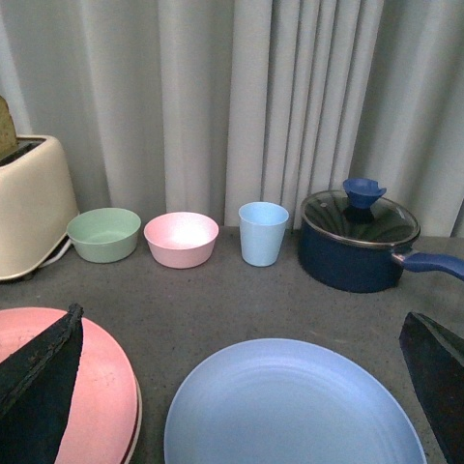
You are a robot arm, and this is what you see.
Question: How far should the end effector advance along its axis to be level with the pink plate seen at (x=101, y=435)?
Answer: 0.13 m.

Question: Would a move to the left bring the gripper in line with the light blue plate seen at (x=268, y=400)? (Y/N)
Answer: N.

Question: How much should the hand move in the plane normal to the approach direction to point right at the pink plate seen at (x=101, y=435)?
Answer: 0.10 m to the left; 0.26 m down.

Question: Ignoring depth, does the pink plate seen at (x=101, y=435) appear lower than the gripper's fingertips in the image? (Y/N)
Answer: Y.

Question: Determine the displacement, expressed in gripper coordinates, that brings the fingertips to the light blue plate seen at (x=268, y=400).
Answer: 0.05 m to the right; 0.27 m down; 0.18 m forward.

